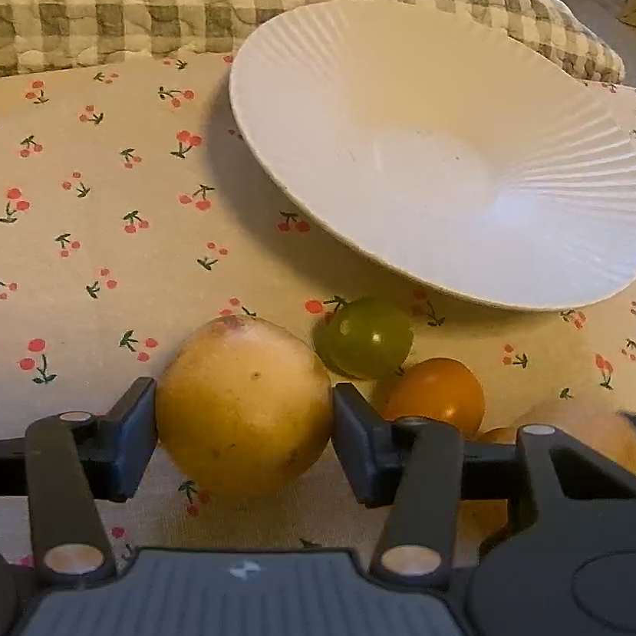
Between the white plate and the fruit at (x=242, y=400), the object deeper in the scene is the white plate.
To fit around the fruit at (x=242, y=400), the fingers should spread 45 millimeters.
